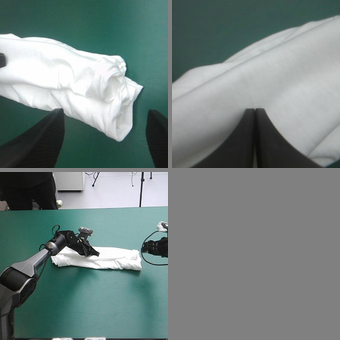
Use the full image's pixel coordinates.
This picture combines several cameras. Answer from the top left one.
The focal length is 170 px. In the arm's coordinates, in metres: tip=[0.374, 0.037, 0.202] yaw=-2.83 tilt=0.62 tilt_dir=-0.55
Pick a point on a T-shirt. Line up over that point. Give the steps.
T-shirt: at (62, 77)
Where the gripper would land: (142, 108)
Offset right in the picture: about -0.098 m
Offset up in the picture: about 0.038 m
Picture right, in the arm's axes = (cos(yaw), sin(yaw)) = (cos(-2.83), sin(-2.83)) = (-0.952, -0.307)
Picture up, in the arm's axes = (-sin(yaw), cos(yaw)) = (0.307, -0.952)
Move = offset right * picture right + offset up * picture up = -0.098 * (-0.952, -0.307) + 0.038 * (0.307, -0.952) = (0.105, -0.006) m
Goal = tip + move = (0.374, 0.037) + (0.105, -0.006) = (0.479, 0.031) m
Length of the move = sqrt(0.105^2 + (-0.006)^2) = 0.105 m
Lined up to begin with (within 0.02 m)? 0.105 >= 0.02, so no
